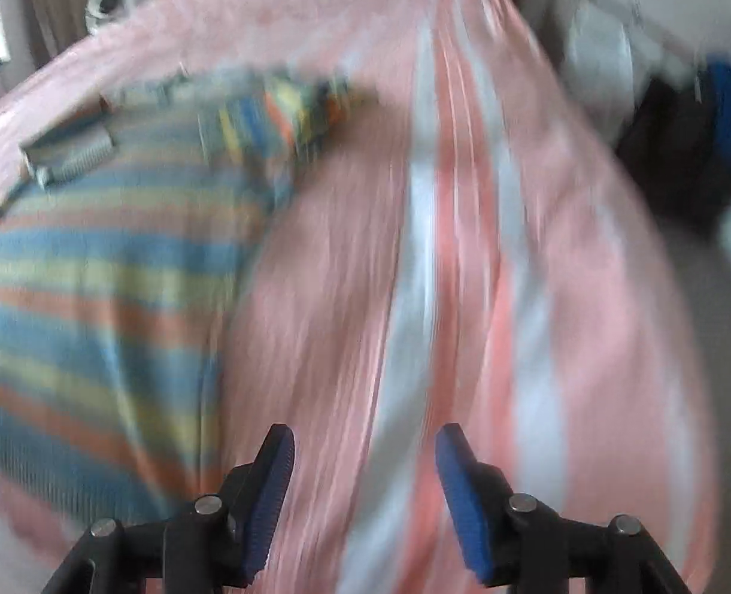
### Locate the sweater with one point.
(88,286)

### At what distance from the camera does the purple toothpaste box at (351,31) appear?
Not visible.

